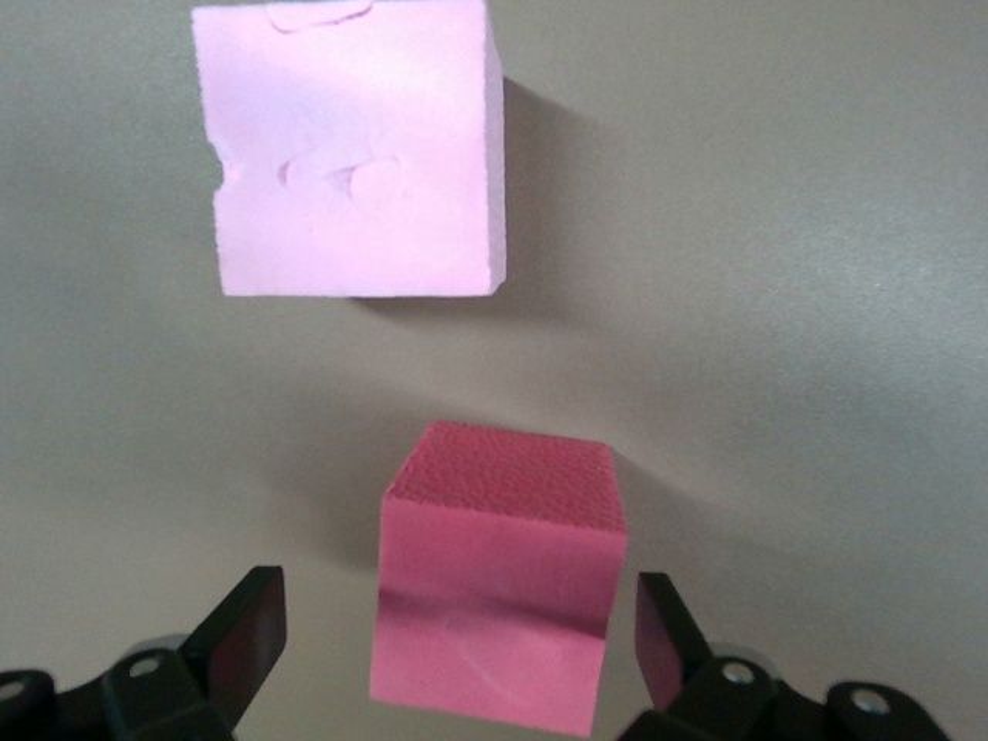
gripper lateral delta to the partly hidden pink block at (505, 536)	Right: 12 millimeters
